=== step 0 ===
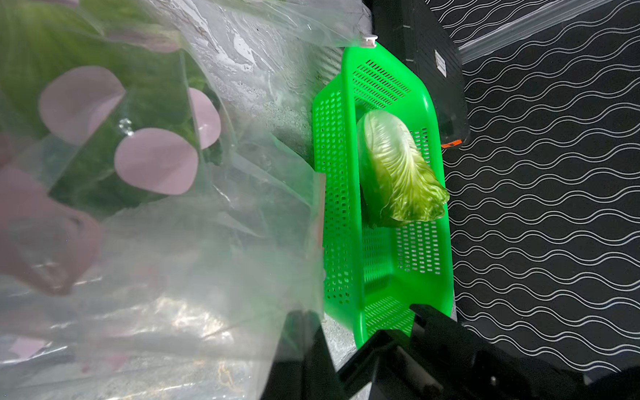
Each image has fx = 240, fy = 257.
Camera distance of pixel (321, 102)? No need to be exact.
33cm

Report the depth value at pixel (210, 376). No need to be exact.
23cm

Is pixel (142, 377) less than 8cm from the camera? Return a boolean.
false

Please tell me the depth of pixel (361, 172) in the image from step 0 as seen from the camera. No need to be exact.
39cm

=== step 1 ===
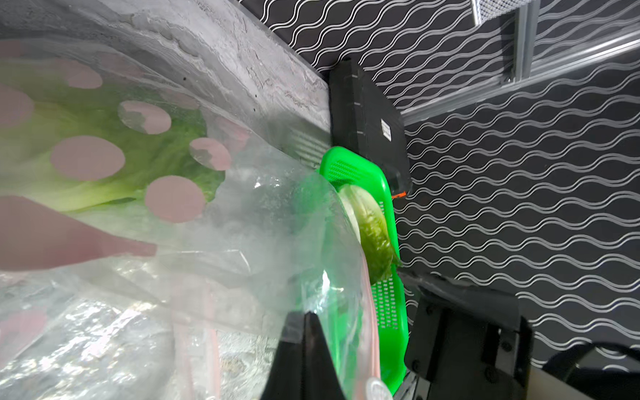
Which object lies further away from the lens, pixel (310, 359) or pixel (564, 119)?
pixel (564, 119)

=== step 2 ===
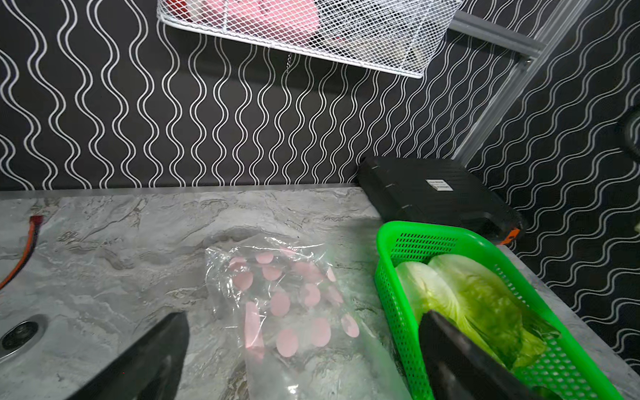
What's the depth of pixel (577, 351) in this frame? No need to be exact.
35cm

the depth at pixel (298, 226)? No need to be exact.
51cm

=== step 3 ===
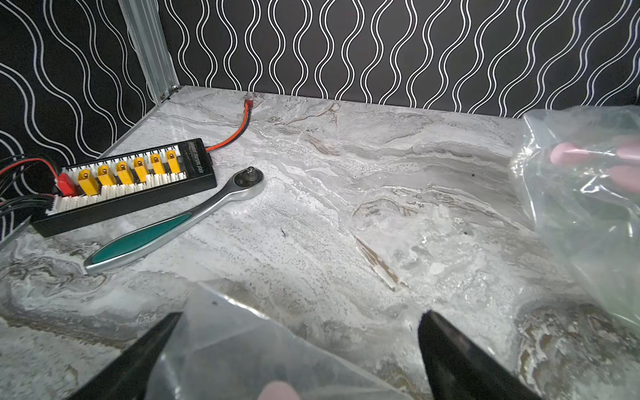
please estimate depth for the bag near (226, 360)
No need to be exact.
14cm

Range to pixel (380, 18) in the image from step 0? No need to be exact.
49cm

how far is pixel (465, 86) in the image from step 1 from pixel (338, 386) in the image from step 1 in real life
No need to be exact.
89cm

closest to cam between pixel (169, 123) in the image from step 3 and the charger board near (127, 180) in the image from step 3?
the charger board near (127, 180) in the image from step 3

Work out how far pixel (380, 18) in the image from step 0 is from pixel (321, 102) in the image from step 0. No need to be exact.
30cm

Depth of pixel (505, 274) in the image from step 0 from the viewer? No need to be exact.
67cm

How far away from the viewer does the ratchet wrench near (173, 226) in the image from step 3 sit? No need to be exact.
19cm

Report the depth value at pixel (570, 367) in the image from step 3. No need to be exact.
17cm

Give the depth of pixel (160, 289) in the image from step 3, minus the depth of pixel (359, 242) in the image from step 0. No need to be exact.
-11cm

